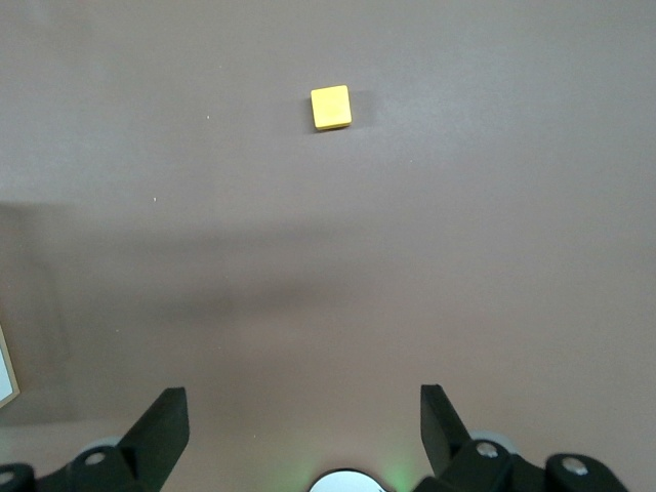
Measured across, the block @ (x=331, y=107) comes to 0.051 m.
